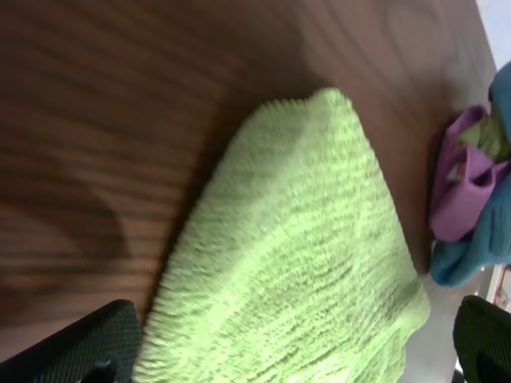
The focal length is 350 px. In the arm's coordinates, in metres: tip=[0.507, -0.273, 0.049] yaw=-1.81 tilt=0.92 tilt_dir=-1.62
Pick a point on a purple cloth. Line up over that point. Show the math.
Purple cloth: pixel (461, 196)
Where the gripper would land: (190, 264)
Error right in the image ≈ 0.250 m
Error up in the image ≈ -0.032 m (measured parallel to the ground, though from here the point appears above the landing spot)
Image right, in the arm's axes = (cos(yaw), sin(yaw)) = (cos(-1.81), sin(-1.81)) = (-0.237, -0.972)
Image up, in the arm's axes = (-sin(yaw), cos(yaw)) = (0.972, -0.237)
Move = error right × image right + error up × image up = 0.250 × (-0.237, -0.972) + (-0.032) × (0.972, -0.237) = (-0.090, -0.235) m
Goal = tip + move = (0.507, -0.273) + (-0.090, -0.235) = (0.417, -0.508) m
Distance to move = √((-0.090)² + (-0.235)²) = 0.252 m
Already lined up (within 0.02 m)? 0.252 ≥ 0.02, so no
